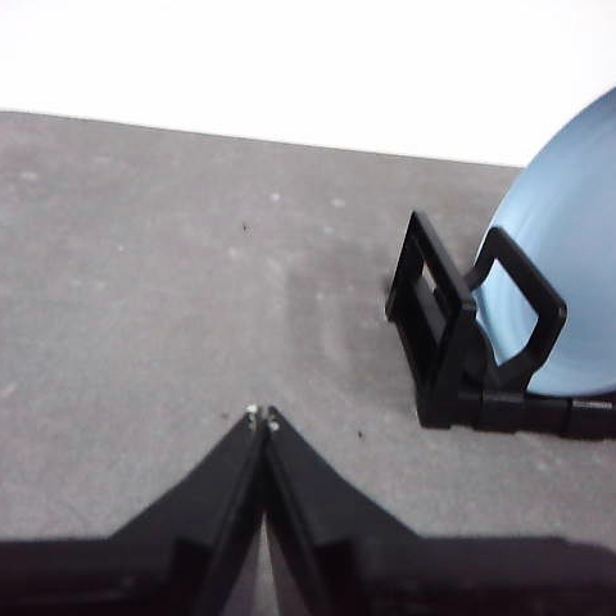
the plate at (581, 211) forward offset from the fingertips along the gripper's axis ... 0.26 m.
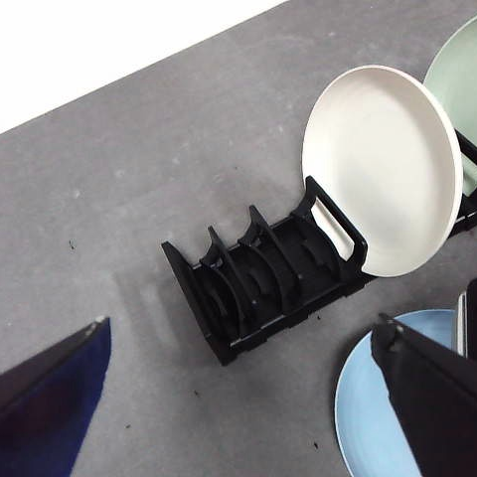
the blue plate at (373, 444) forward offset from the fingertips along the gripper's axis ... 0.20 m.
